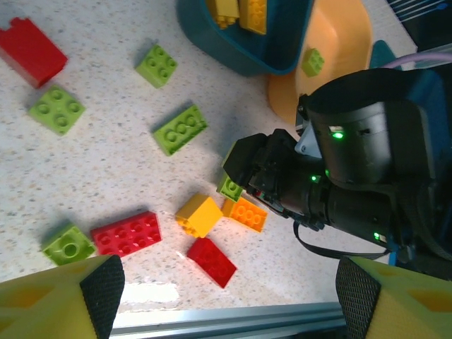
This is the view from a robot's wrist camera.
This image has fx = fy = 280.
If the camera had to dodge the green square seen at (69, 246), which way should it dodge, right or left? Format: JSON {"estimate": "right"}
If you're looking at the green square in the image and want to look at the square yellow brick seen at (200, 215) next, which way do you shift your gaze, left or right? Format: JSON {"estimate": "right"}
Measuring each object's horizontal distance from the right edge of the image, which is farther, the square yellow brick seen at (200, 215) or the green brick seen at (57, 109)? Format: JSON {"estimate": "the green brick"}
